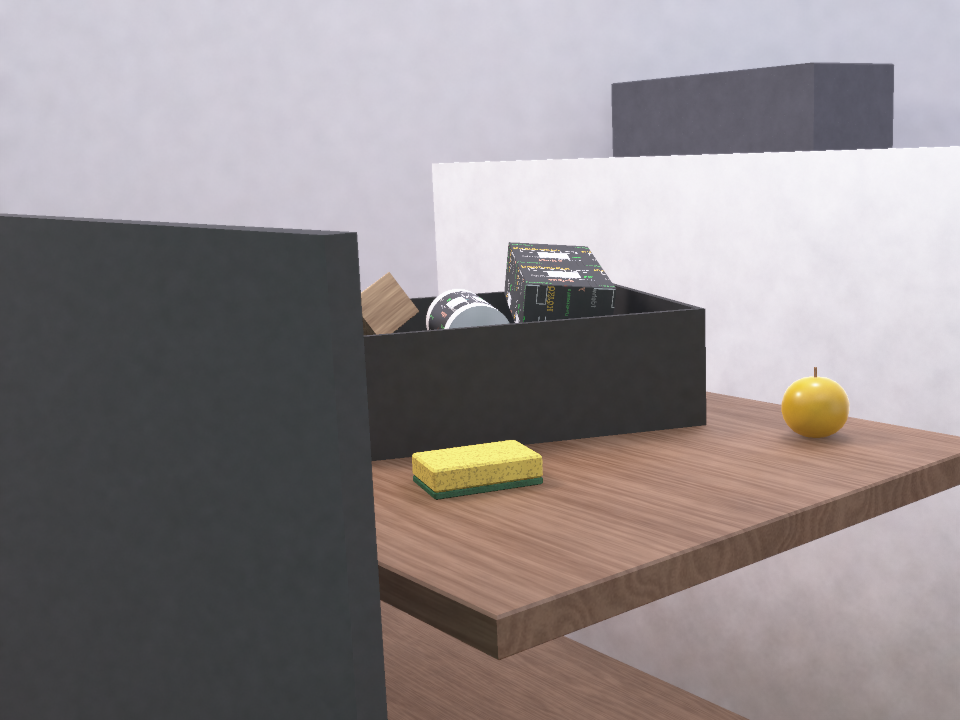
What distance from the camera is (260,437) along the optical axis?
699 millimetres

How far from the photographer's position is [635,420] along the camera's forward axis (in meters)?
1.16

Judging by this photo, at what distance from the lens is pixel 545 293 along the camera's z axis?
1170 millimetres

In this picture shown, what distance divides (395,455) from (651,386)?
266 millimetres

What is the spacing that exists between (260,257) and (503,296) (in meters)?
0.72

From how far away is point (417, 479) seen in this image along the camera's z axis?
101.3 cm

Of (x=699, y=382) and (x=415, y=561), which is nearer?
(x=415, y=561)

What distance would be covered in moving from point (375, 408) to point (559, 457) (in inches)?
7.06

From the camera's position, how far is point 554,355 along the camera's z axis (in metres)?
1.13

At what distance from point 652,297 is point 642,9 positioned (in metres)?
3.08

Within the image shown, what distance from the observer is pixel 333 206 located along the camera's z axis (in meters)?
4.35

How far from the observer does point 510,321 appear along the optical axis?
4.520 ft

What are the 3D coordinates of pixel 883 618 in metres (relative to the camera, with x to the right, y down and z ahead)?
(0.558, 0.358, 1.603)

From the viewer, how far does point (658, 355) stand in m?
1.16

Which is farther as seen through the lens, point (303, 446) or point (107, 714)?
point (107, 714)

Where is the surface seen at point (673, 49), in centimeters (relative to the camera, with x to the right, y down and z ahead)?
(68.7, -110.3, 411.4)

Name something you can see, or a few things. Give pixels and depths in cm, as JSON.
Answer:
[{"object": "box", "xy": [556, 283], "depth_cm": 117.4}]
